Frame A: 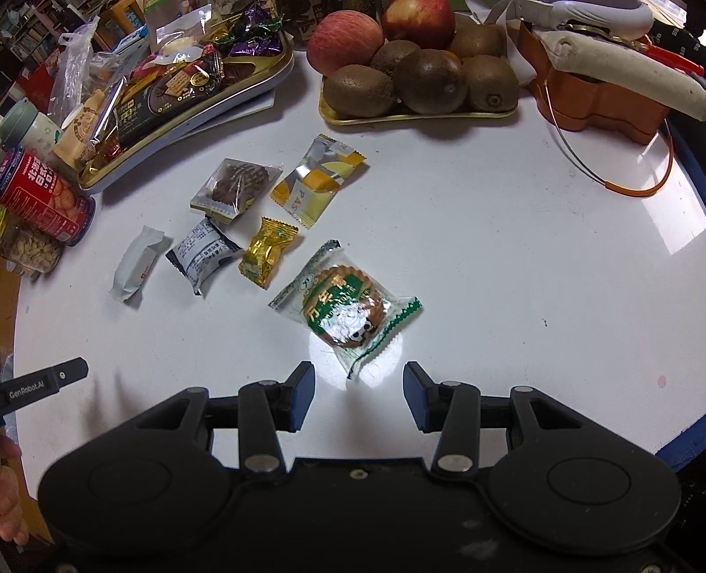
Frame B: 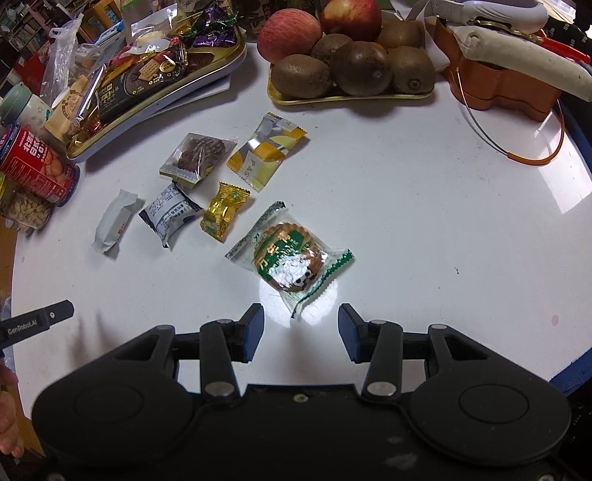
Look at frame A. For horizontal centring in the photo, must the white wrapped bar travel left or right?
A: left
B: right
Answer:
B
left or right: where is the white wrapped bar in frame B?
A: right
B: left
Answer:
B
